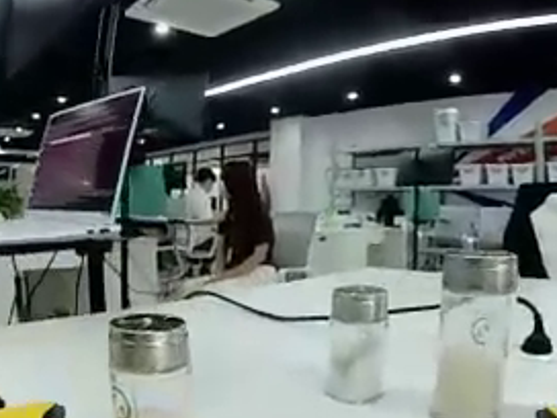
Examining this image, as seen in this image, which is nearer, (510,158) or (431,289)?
(431,289)

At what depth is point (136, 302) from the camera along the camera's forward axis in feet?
6.79

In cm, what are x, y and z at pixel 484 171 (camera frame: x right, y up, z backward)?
(242.4, 46.0, -469.4)

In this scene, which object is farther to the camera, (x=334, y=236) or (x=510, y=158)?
(x=510, y=158)

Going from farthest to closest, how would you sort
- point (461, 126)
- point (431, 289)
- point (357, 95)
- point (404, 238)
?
point (357, 95), point (461, 126), point (404, 238), point (431, 289)

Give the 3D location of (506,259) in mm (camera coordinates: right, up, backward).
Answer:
(145, -32, -248)

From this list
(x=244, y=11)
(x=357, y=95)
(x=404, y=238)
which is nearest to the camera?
(x=244, y=11)

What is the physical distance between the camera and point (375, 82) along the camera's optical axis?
5.46m

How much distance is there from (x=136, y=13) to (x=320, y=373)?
3.40 m

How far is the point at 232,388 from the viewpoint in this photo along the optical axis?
338mm

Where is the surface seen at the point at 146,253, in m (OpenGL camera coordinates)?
(-0.680, -0.223, -2.144)

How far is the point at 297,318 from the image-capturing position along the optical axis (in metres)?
0.55

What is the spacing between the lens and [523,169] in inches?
169.87

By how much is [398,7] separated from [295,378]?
13.150 ft

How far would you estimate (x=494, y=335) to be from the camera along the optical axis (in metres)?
0.24

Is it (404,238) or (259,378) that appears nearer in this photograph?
(259,378)

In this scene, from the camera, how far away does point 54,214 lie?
29.22 inches

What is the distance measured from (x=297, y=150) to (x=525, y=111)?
3.05 m

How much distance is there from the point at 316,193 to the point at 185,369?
5689 millimetres

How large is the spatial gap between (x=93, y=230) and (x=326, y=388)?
1.455ft

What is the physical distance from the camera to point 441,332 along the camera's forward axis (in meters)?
0.27

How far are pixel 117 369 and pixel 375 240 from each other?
3.85 meters

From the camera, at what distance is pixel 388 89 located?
5422 millimetres
